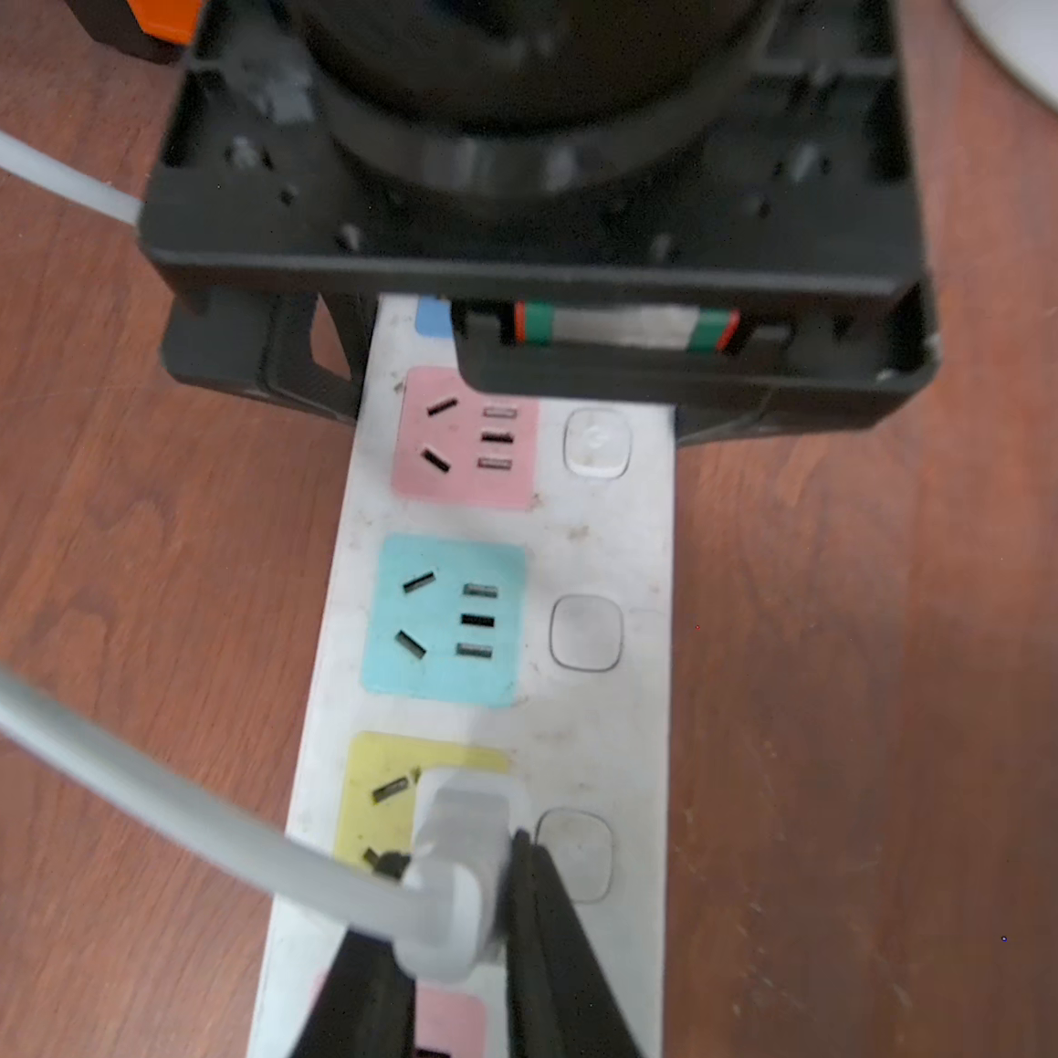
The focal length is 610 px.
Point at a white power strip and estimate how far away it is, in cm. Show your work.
Position in the image: (578, 732)
Edge pixels: (312, 679), (668, 688)
Apparent size = √((668 - 312)² + (688 - 679)²) = 356 px
True size ≈ 7.4 cm
Distance from the camera = focal length × true size / apparent size = 610 × 7.4 / 356 = 12.7 cm
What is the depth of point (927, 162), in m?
0.200
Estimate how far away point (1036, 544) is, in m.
0.164
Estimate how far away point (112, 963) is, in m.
0.147
